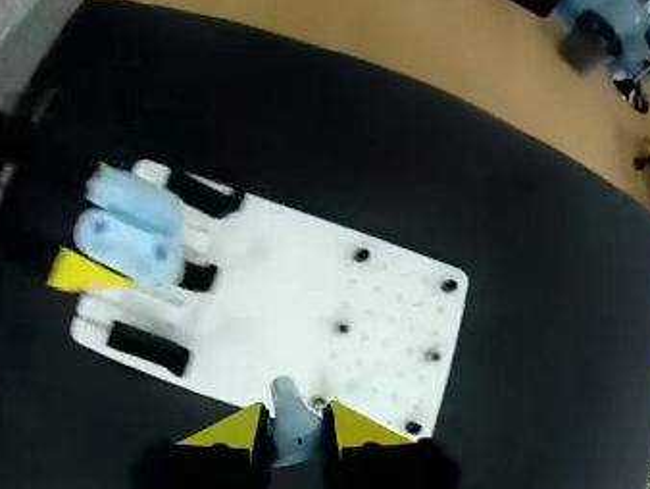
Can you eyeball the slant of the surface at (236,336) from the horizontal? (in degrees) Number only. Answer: 1
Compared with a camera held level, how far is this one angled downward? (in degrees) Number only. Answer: 71
